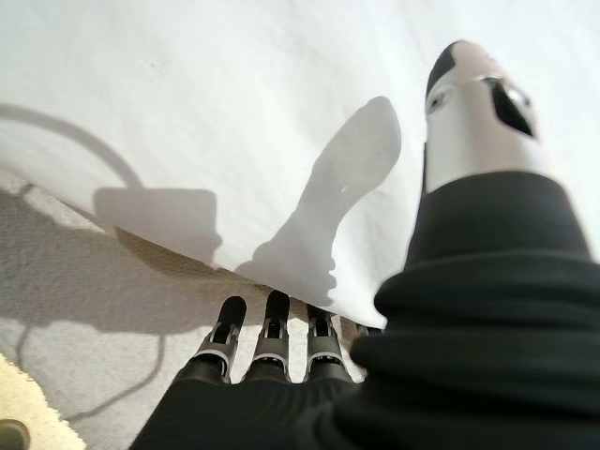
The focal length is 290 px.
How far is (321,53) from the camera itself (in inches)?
6.22

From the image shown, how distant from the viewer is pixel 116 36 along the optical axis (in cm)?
12.8

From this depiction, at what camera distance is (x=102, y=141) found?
0.119 meters

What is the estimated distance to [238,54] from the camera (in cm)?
14.5

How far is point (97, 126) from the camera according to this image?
0.390 ft

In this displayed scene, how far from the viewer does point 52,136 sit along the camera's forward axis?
115mm

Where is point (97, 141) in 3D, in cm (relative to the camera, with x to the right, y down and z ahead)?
(-8.2, -3.6, 11.8)

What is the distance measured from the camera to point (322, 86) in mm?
160

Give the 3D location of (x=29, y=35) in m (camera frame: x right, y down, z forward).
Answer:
(-0.111, -0.080, 0.116)

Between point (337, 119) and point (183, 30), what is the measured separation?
0.088 m

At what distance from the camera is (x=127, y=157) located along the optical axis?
121 millimetres

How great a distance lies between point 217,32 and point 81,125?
0.078 metres

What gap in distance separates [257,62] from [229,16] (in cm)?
2.4

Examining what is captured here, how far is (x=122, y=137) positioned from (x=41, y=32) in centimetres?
5.5

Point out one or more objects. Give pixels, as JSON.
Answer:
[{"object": "textured off-white blanket", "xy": [84, 281]}]
